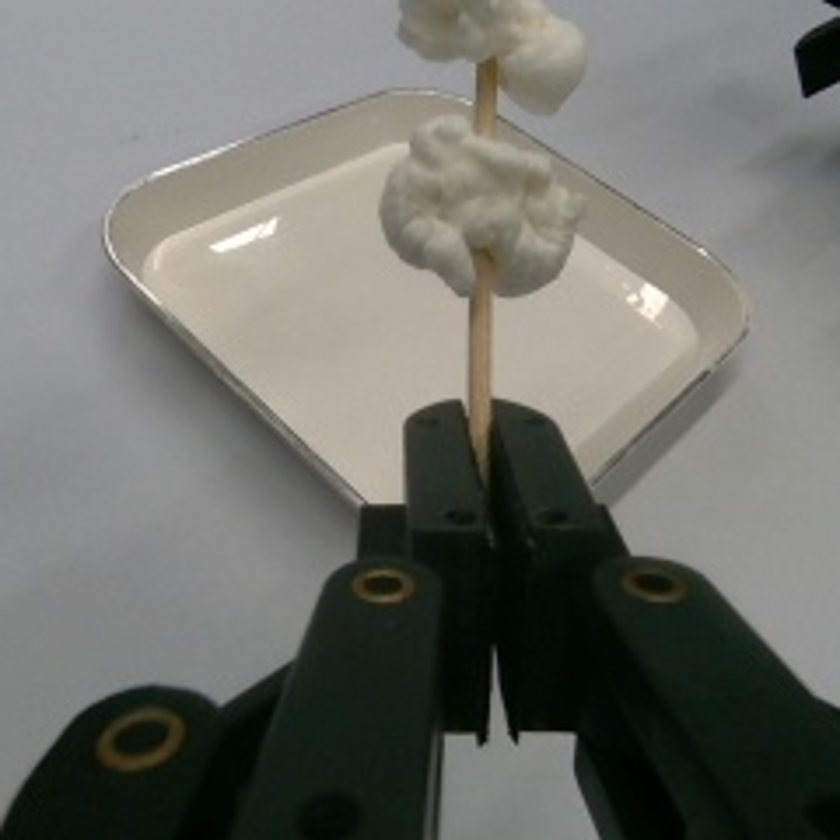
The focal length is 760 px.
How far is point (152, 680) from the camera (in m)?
0.148
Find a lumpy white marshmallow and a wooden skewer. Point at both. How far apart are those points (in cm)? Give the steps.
Lumpy white marshmallow: at (474, 197), depth ≈ 10.2 cm
Wooden skewer: at (484, 267), depth ≈ 10.5 cm
Difference across the image ≈ 0.9 cm
Depth difference = 10.5 − 10.2 = 0.3 cm
Distance = √(difference across the image² + depth difference²) = √(0.9² + 0.3²) = 0.9 cm
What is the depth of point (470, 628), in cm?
7.7
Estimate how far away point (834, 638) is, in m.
0.181
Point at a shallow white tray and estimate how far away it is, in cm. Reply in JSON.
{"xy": [250, 250], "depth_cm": 22.9}
